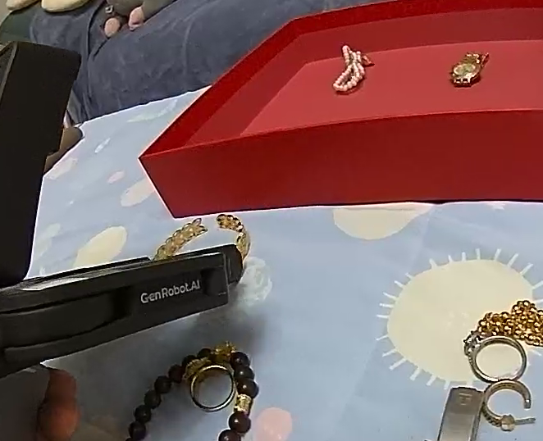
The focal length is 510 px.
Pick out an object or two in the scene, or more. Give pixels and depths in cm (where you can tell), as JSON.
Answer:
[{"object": "silver hoop", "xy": [508, 404]}, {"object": "small gold watch", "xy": [467, 70], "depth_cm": 33.9}, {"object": "ring", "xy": [482, 368]}, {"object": "red tray", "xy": [365, 166], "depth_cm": 24.7}]

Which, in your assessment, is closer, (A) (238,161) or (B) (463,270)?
(B) (463,270)

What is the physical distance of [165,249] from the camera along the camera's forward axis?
30.7 centimetres

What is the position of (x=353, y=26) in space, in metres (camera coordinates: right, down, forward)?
(0.064, -0.182, 0.443)

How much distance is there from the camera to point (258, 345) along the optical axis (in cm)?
21.5

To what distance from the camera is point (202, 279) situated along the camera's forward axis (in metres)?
0.179

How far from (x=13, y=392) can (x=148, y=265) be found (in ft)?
0.217

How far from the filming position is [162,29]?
1090 mm

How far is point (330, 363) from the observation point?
19.1cm

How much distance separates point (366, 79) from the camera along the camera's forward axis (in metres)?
0.403

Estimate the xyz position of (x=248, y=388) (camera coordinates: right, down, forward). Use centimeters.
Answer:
(-1.0, 6.6, 19.3)

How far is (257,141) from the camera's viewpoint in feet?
0.865

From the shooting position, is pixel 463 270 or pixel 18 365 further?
pixel 463 270

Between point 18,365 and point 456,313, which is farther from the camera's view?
point 456,313

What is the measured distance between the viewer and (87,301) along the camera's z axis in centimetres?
14.3

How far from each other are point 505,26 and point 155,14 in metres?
1.001

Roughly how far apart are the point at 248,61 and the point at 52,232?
8.42 inches

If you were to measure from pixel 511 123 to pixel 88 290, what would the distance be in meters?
0.175
